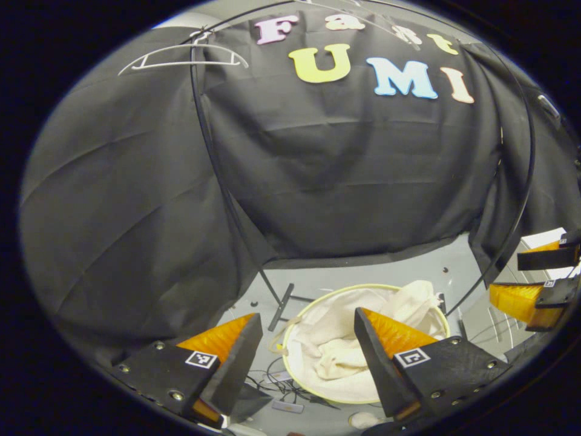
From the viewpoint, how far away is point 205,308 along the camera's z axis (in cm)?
88.9

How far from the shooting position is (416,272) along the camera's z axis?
0.90 meters

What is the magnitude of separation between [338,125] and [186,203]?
79.4 centimetres

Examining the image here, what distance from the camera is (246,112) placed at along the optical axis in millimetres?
792

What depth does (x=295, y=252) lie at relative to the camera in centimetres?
121.7

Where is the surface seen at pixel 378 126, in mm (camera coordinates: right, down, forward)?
(385, -472, 714)

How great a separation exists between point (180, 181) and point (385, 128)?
0.96 metres

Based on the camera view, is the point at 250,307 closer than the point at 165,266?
No

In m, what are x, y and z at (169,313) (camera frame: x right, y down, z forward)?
(-0.602, 0.518, 0.693)

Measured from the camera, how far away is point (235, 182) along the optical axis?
3.288 feet

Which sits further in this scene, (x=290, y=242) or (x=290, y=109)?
(x=290, y=242)

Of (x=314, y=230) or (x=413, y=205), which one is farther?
(x=314, y=230)

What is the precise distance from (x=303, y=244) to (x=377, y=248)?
0.46 m

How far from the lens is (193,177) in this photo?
819mm

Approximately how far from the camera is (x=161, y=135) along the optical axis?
0.64 metres

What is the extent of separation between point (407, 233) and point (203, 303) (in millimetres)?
1233

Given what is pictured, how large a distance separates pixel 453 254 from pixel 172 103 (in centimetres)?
184.5

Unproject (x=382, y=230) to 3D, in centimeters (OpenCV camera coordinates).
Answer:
(51.4, 7.8, 99.3)

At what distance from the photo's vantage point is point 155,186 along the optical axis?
65.5cm

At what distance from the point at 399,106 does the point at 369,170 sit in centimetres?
39.2

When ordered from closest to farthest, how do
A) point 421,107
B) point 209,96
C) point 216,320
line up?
point 421,107, point 209,96, point 216,320

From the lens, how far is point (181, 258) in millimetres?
783

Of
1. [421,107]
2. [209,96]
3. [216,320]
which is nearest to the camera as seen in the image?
[421,107]
